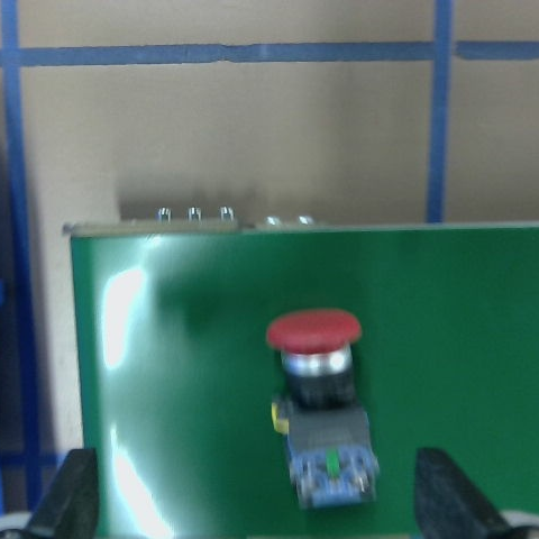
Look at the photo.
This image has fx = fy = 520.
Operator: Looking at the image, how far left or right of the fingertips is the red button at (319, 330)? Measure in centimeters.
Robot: For the red button at (319, 330): 3.1 centimeters to the right.
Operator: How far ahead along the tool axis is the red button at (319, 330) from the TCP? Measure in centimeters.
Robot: That'd be 7.5 centimeters.
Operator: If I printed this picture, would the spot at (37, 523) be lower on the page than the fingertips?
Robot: Yes.
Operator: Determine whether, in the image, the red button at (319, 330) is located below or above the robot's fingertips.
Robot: The red button at (319, 330) appears above the robot's fingertips in the image.
